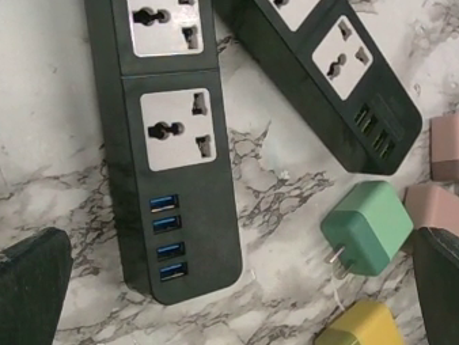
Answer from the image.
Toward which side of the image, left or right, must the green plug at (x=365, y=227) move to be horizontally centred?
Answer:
left
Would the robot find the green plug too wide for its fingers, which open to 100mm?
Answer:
No
